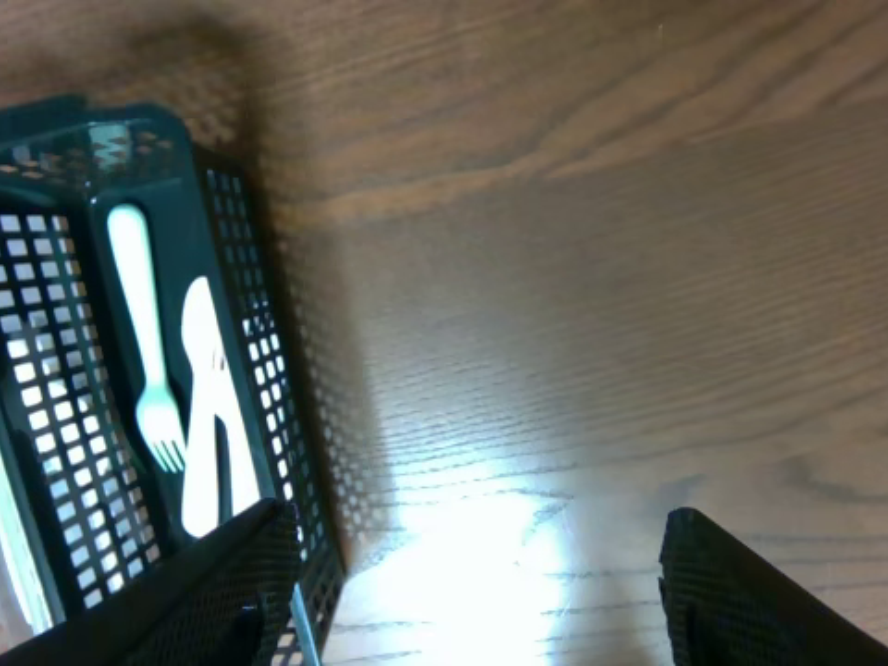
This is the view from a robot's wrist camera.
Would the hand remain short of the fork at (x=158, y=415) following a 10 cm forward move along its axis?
Yes
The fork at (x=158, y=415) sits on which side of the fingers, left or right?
Left!
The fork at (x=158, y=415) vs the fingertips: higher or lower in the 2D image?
Higher
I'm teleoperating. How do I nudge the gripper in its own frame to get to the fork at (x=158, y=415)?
Left: 18.5 cm, down: 11.7 cm, forward: 22.1 cm
